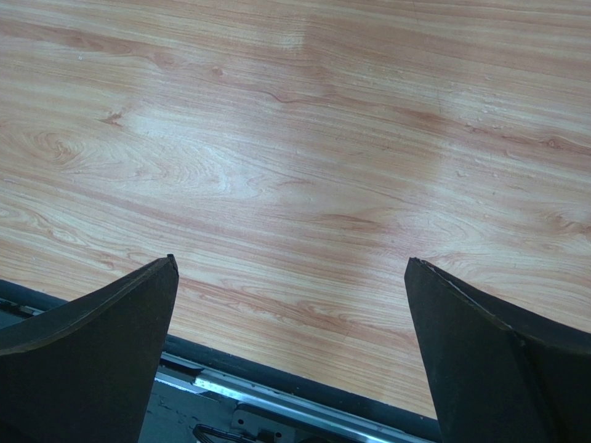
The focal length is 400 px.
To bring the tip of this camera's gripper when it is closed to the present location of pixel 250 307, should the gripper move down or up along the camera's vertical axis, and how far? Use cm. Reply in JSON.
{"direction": "down", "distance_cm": 6.6}

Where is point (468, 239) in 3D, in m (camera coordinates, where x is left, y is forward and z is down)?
(-0.138, 0.317, 0.014)

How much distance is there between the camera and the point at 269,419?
0.40m

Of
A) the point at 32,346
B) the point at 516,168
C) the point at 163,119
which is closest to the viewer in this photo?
the point at 32,346

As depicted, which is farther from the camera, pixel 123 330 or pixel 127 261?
pixel 127 261

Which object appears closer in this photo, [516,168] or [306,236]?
[516,168]

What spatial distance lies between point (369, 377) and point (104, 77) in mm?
364

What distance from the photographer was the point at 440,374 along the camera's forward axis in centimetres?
11.4

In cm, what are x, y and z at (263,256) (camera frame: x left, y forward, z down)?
(2.9, 36.1, 3.2)

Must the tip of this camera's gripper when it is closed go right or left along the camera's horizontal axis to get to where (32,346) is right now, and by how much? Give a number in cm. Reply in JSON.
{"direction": "left", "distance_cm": 4.4}

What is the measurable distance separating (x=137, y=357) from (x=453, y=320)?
0.09 meters

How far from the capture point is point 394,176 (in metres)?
0.32

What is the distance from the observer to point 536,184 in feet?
0.97

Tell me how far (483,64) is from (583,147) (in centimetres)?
9.3

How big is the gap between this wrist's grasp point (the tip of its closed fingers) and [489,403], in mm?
81

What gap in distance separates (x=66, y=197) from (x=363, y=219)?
0.29 meters

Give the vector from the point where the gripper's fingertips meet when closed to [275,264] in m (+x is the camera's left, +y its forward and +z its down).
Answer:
(0.016, 0.211, 0.022)

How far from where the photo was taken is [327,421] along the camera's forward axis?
0.39 meters

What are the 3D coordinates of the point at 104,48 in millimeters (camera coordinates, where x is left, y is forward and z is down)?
(168, 345, -153)

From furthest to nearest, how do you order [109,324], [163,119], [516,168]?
[163,119] → [516,168] → [109,324]

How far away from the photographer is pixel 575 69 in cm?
27.3

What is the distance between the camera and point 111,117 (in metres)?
0.36

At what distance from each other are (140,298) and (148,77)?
0.934 ft

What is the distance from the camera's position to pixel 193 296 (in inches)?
15.29

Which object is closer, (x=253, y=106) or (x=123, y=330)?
(x=123, y=330)

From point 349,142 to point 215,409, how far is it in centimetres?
30.5

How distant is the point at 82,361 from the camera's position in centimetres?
8.3
